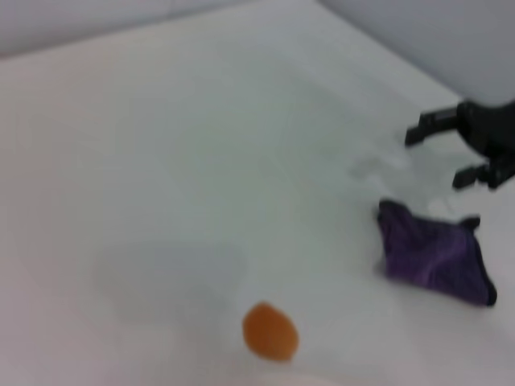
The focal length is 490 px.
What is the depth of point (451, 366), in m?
0.381
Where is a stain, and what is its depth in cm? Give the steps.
Pixel: (269, 330)
Endpoints: (245, 317), (296, 351)
Span in pixels = √((296 − 245)² + (351 − 317)²) = 61 px
Actual span ≈ 4.1 cm
Distance from the camera = focal length × actual span / span in pixels = 490 × 4.1 / 61 = 32.9 cm
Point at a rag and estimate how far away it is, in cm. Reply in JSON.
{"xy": [434, 258], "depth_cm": 43.4}
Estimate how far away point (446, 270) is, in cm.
44.1
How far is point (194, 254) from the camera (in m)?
0.351
